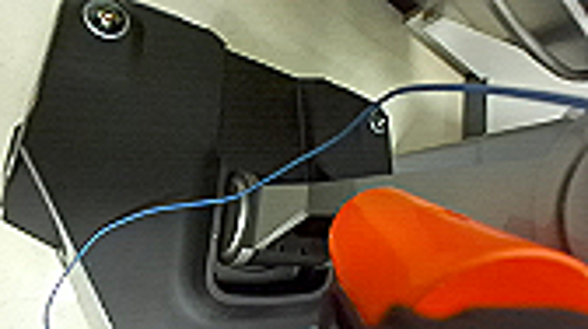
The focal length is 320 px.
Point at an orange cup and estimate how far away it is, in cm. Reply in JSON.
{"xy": [425, 260], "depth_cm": 11.1}
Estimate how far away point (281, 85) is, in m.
0.648
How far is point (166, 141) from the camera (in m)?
0.427
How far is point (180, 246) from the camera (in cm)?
39.7
